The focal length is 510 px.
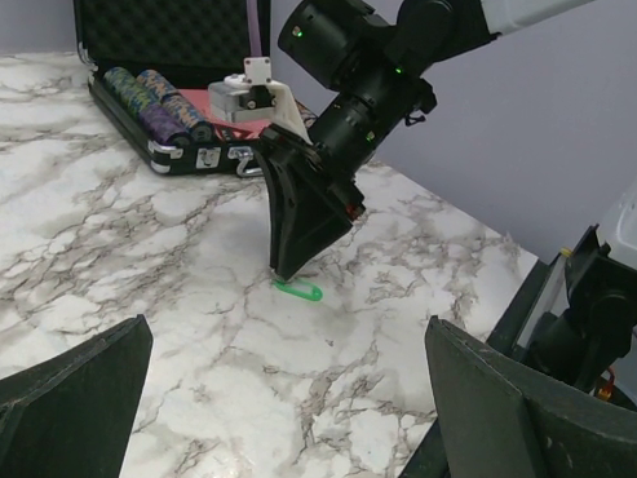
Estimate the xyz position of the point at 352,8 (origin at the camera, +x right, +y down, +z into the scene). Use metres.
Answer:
(0.027, -0.185, 0.417)

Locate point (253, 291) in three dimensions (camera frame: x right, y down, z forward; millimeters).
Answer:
(-59, 48, 461)

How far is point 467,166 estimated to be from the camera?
79.9 cm

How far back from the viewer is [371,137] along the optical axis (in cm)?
43.6

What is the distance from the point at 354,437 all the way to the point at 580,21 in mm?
605

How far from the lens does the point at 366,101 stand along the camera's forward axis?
0.43m

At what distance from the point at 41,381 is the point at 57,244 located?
37.2 centimetres

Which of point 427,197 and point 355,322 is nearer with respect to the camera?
point 355,322

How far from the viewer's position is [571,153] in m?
0.72

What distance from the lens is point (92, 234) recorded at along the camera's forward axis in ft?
1.47

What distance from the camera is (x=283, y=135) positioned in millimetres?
412

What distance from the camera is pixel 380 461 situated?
1.172 feet

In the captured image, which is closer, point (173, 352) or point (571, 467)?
point (571, 467)

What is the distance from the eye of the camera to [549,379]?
0.329ft

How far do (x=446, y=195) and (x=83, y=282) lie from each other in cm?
59.6

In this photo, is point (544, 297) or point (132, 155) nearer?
point (132, 155)

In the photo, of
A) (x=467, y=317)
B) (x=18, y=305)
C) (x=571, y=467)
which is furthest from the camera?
(x=467, y=317)

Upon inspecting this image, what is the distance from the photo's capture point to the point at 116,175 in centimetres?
53.9

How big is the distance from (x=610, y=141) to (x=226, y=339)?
0.58 m

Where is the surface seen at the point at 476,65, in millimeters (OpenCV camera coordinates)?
(228, -251, 749)

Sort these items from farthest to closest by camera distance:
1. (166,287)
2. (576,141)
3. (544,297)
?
1. (576,141)
2. (544,297)
3. (166,287)

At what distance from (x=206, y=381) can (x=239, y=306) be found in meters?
0.09

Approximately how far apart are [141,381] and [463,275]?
1.734 feet
